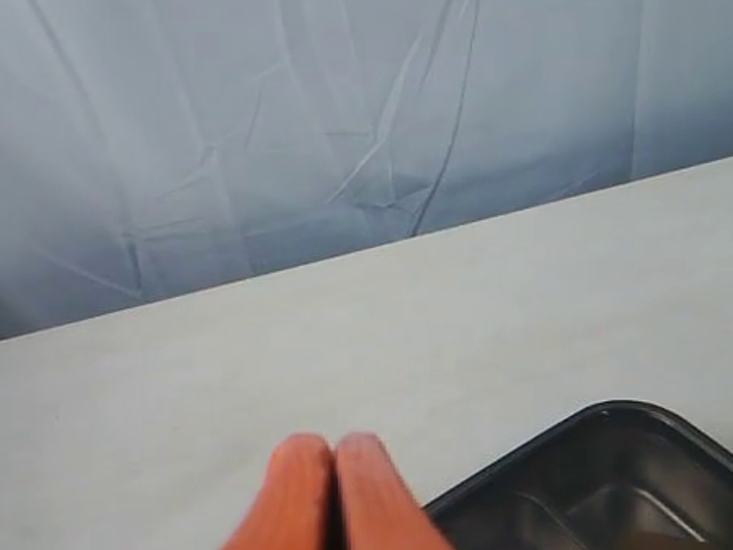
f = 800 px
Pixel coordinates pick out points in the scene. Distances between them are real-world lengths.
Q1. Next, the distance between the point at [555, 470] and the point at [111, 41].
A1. ~46.5 cm.

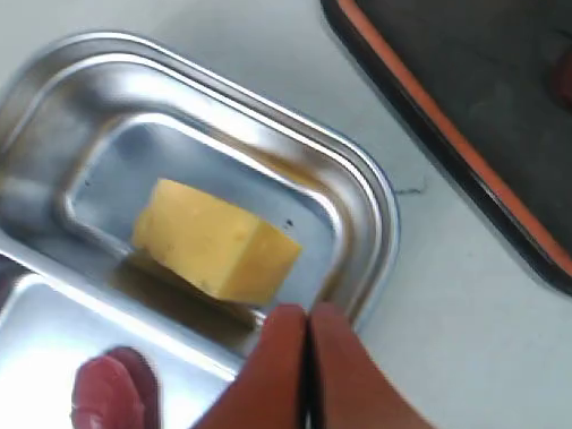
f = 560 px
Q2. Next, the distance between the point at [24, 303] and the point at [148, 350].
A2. ~5.8 cm.

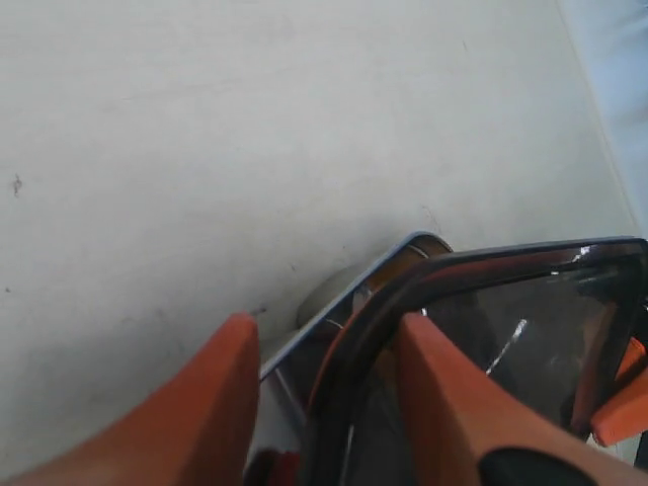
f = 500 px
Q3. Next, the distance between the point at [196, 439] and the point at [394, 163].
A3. ~32.9 cm.

